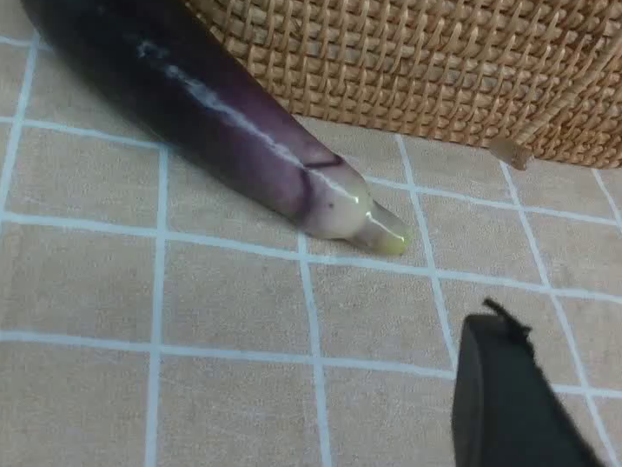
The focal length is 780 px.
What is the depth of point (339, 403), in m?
0.230
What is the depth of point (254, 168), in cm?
25.6
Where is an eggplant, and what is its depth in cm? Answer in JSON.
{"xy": [188, 84], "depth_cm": 25.5}
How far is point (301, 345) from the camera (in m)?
0.239
